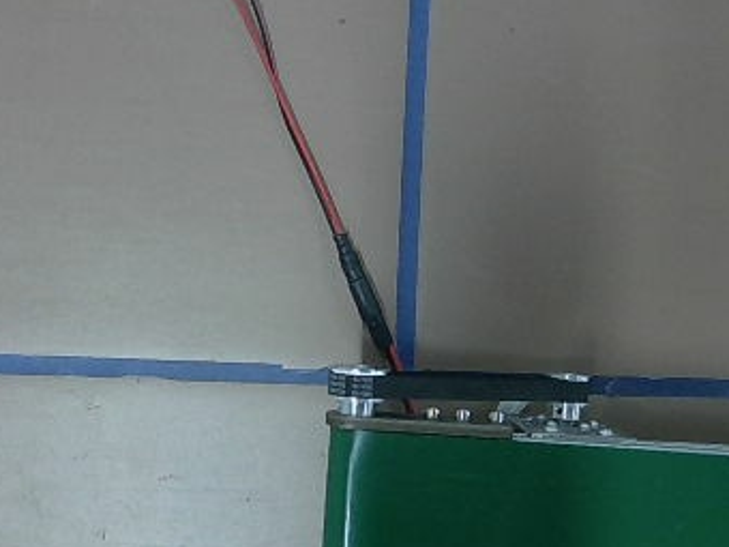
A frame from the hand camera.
> Please tell me the depth of the spot at (727, 481) as seen from the camera. Use centimeters. Leave out the unit.
43.2
> Straight-line distance, the spot at (618, 247) to the spot at (196, 408) in centimeters? Leave out the unit.
22.8
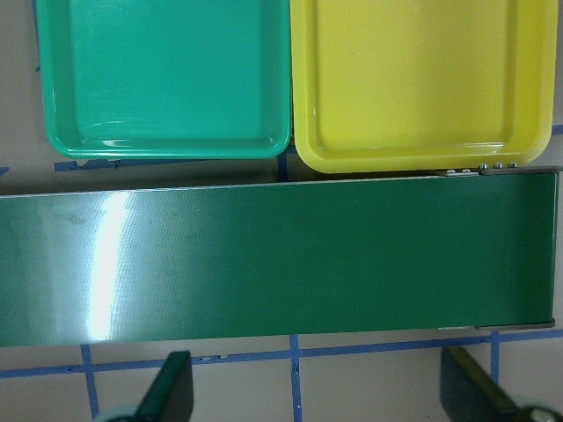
> Please tell me the depth of the spot at (369, 83) as seen from the camera. Use centimeters. Leave out the unit.
43.6
> Straight-line distance, the spot at (401, 129) to the spot at (369, 83) in centimeters? Leave out the unit.
6.0
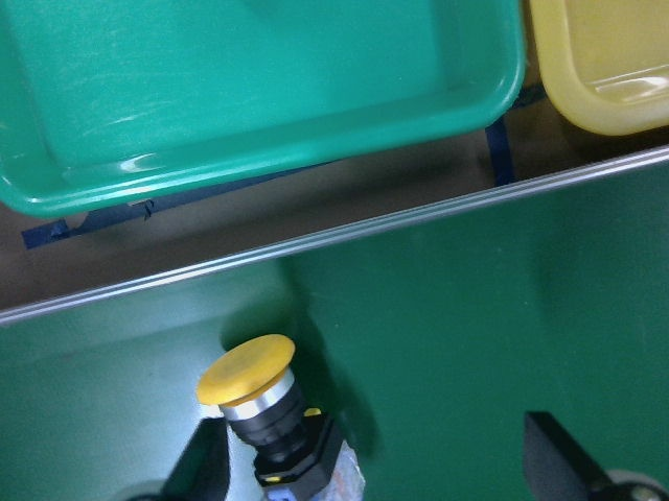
> Please tell me the depth of the spot at (520, 256) as seen from the camera. Use centimeters. Leave out the unit.
18.7
> Straight-line distance, the spot at (603, 423) to the spot at (446, 94) in centimeters? Leave out the unit.
16.1
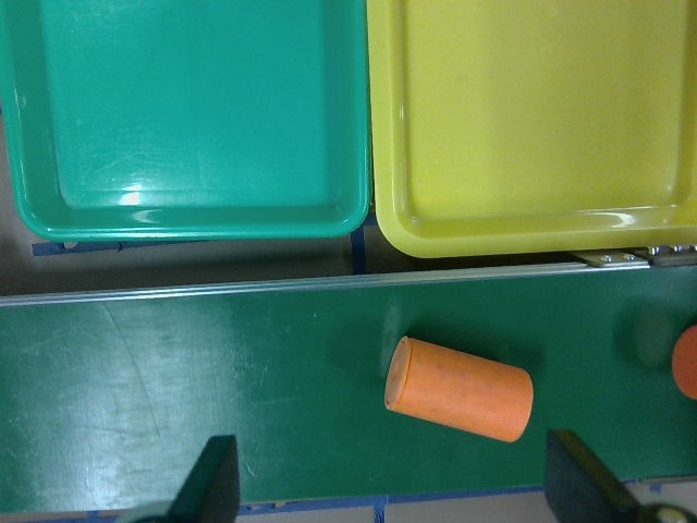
> Please tell me the depth of the spot at (486, 482) as seen from the camera. Use centimeters. Leave out the unit.
35.1
> Straight-line distance, the spot at (412, 411) to the spot at (486, 482) in centimeters? Leave out the unit.
9.1
